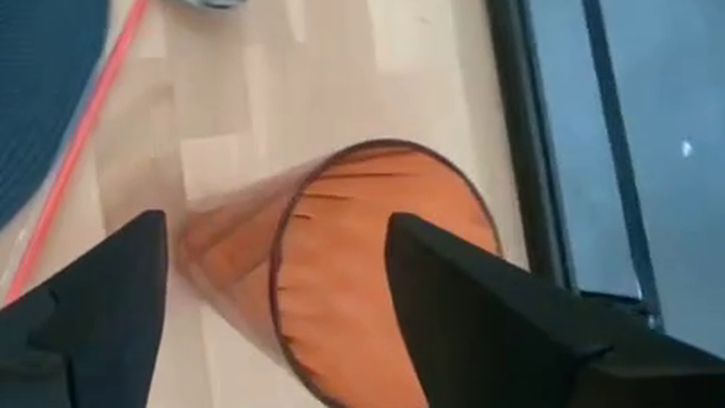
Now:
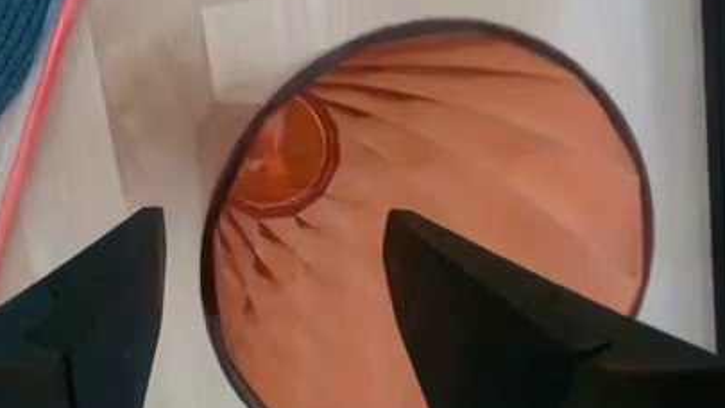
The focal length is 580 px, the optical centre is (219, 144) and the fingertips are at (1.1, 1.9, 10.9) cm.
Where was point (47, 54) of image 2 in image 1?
[59, 169]
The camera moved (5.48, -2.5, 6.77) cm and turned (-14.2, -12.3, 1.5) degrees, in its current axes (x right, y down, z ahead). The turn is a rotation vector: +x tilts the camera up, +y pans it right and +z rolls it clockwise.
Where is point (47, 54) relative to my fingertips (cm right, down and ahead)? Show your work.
Match in image 1: (59, 169)
Lens distortion: small
With the camera's turn undone = (59, 169) rotated by (14.2, 12.3, -1.5) degrees = (185, 27)
Disparity in x = 185 - 47 = 138 px
Pixels from centre = 185 - 219 = -34 px
Depth = (focal length * move right - pixels from centre * move ahead) / disparity = (580 * 5.48 - (-34) * 6.77) / 138 = (3178.4 - (-230.18)) / 138 = 3408.58 / 138 = 24.7 cm
Right of the camera = (x - centre x) * depth / focal length = (47 - 219) * 24.7 / 580 = -7.3 cm
Down from the camera = (y - centre y) * depth / focal length = (54 - 144) * 24.7 / 580 = -3.8 cm
From the fingertips = (right, down, depth) - fingertips = (-7.3, -3.8, 24.7) - (1.1, 1.9, 10.9) = (-8.4, -5.7, 13.8) cm
Would closing now pinch that exact spot? no
